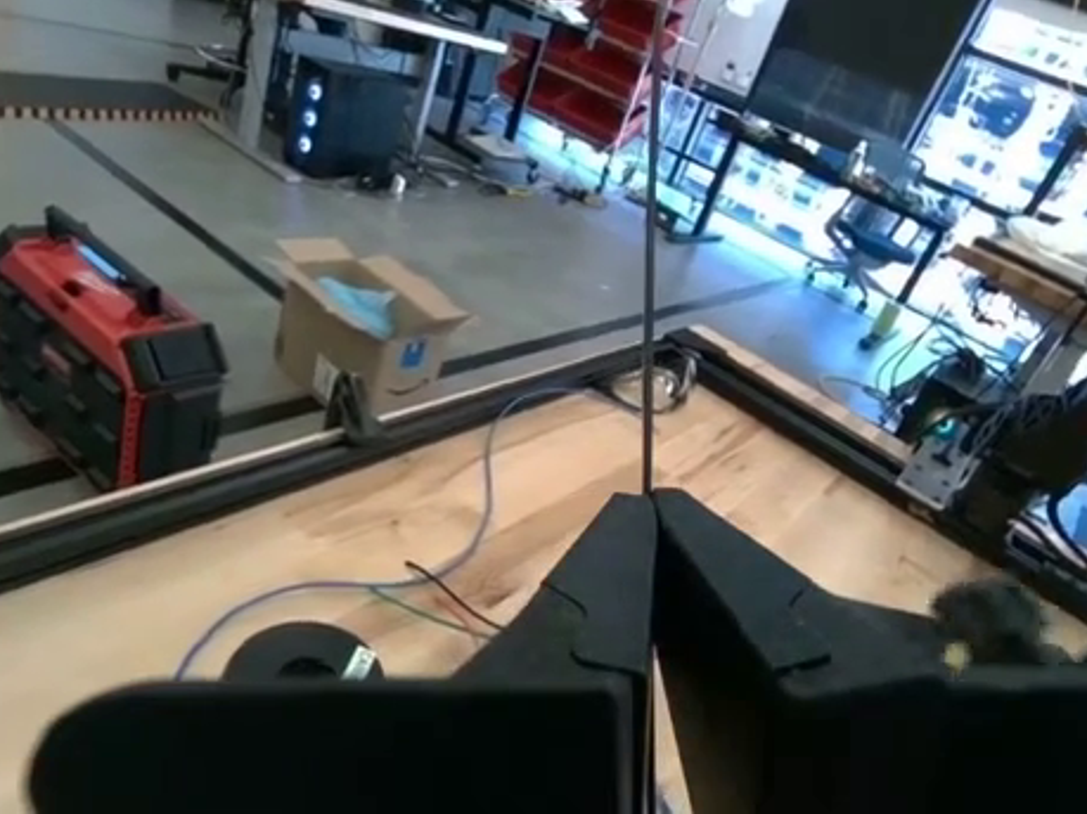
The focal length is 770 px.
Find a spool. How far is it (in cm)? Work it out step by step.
Position in the image: (304, 649)
Endpoints: (232, 654), (369, 649)
Size in pixels = √((369 − 232)² + (654 − 649)²) = 137 px
Actual size ≈ 5.8 cm
Distance from the camera = focal length × actual size / size in pixels = 770 × 5.8 / 137 = 32.6 cm
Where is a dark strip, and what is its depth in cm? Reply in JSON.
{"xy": [67, 131], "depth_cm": 295.3}
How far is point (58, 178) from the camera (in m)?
2.590
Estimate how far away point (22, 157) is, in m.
2.637
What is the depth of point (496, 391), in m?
0.648
